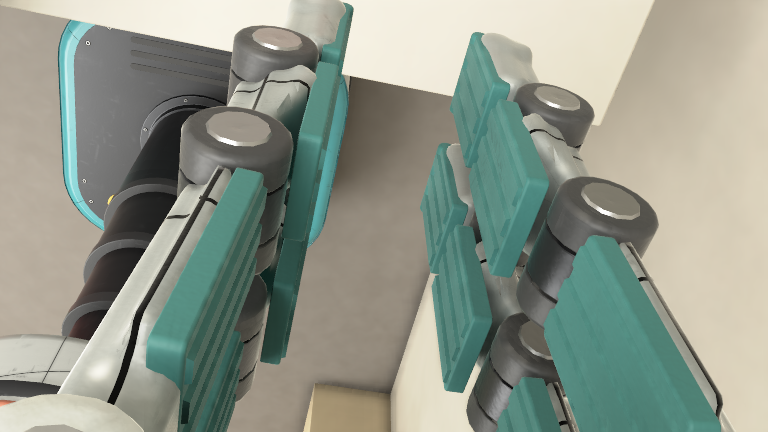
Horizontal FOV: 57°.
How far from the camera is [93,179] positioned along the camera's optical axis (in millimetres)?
1229

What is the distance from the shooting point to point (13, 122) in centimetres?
138.8

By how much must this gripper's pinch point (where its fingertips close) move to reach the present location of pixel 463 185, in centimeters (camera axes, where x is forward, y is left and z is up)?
(0.4, -1.6, -0.6)

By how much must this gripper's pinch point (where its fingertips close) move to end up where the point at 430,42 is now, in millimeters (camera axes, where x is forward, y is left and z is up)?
(246, -25, 85)

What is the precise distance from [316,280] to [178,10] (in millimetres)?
1262

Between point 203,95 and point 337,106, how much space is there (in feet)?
0.712

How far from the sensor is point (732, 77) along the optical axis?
0.561 metres

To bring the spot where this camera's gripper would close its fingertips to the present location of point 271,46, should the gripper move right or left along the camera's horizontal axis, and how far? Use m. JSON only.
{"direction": "left", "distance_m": 0.020}

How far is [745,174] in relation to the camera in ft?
1.714

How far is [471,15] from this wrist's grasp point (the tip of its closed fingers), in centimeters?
26.1

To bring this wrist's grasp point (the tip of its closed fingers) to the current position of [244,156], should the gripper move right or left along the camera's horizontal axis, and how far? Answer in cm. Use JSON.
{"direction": "left", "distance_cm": 1.9}

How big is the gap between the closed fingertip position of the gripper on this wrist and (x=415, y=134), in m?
1.267

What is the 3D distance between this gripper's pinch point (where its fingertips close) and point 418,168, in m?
1.306

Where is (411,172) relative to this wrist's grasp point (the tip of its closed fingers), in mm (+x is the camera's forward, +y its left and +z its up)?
(1307, -56, 77)

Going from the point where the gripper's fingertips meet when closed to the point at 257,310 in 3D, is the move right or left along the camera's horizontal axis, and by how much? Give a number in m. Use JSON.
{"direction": "left", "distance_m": 0.021}

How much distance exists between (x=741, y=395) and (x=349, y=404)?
4.531 ft

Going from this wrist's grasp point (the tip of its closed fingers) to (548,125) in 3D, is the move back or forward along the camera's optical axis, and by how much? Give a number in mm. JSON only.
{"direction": "back", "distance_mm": 26}

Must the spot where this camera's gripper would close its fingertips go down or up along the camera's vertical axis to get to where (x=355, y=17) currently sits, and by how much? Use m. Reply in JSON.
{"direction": "up", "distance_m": 0.096}

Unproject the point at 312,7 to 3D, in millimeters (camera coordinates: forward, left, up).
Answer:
(140, 14, 42)

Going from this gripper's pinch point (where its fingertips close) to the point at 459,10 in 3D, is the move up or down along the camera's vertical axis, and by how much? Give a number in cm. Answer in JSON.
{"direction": "up", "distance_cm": 10.0}
